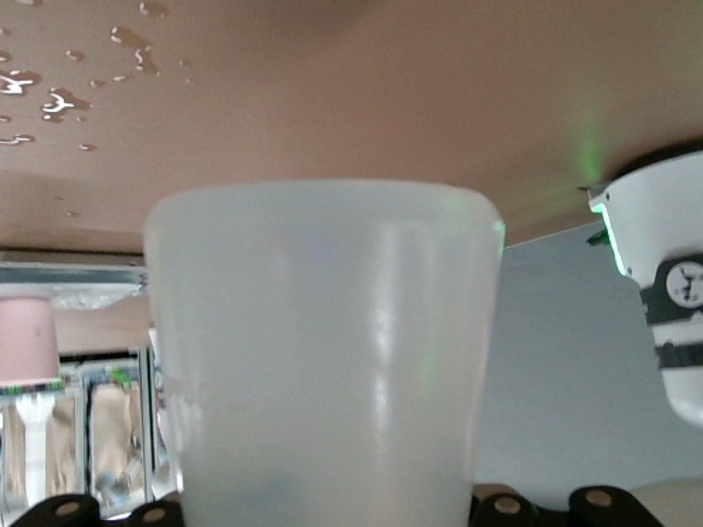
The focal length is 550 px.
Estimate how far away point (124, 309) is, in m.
0.954
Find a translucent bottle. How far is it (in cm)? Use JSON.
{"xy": [328, 391], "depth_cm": 10.3}
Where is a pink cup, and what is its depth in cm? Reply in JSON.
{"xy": [17, 342], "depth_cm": 53.5}
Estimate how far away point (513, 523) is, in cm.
10.6
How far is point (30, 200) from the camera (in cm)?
41.2
